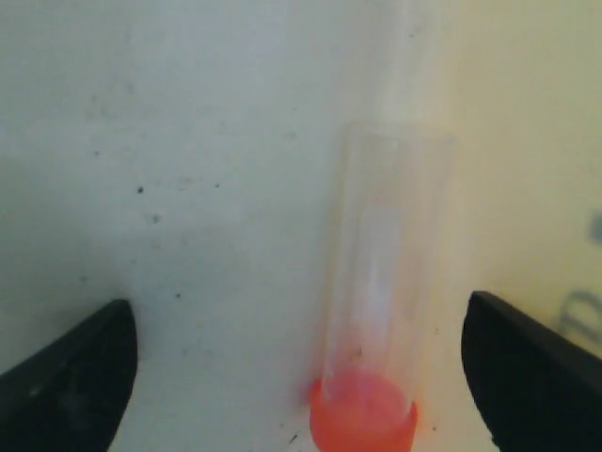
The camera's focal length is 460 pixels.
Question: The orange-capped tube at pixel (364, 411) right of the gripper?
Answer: Yes.

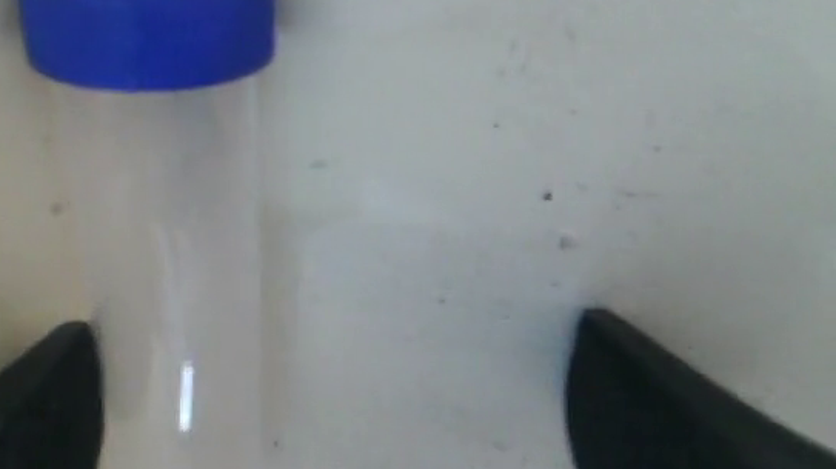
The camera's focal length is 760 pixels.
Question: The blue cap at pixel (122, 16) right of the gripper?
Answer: No.

